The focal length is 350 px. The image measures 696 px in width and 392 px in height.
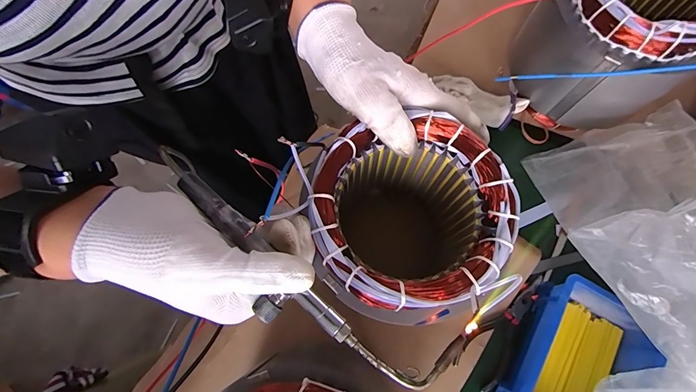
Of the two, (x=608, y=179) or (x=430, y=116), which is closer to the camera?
(x=430, y=116)

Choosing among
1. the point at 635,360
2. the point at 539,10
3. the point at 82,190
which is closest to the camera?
the point at 82,190

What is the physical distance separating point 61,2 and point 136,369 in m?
1.203

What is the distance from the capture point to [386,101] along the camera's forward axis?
0.750 ft

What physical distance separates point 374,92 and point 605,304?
29.1 centimetres

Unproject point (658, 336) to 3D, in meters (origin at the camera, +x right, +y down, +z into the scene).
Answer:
(0.250, 0.113, 0.281)

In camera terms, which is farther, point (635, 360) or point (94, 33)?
point (635, 360)

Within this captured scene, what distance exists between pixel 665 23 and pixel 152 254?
39.2 centimetres

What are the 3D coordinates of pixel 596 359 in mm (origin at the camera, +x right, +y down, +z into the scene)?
(241, 158, 339)

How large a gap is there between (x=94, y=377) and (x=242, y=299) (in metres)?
0.776

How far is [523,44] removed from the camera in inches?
16.19

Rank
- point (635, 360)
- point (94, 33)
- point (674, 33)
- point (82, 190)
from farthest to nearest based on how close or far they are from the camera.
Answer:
point (635, 360), point (674, 33), point (94, 33), point (82, 190)

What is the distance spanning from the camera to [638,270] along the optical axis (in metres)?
0.262

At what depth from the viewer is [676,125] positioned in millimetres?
348

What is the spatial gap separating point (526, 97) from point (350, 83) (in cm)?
26.5

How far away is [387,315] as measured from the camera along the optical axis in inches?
9.37

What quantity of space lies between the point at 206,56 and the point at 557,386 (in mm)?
495

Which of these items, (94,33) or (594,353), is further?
(594,353)

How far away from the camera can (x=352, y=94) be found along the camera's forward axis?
23.0cm

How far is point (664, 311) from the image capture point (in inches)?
10.51

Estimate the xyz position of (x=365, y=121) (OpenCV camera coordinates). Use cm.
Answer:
(1.2, -5.0, 23.5)

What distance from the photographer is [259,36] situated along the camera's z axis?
25.4 centimetres

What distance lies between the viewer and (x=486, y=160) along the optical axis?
9.21 inches
